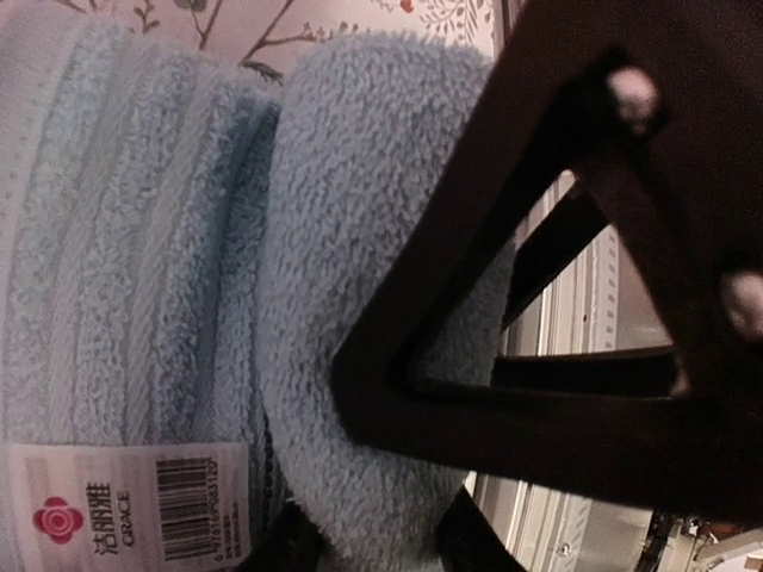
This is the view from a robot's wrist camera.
fingertips → the small label located at (99, 509) = 6.8 cm.
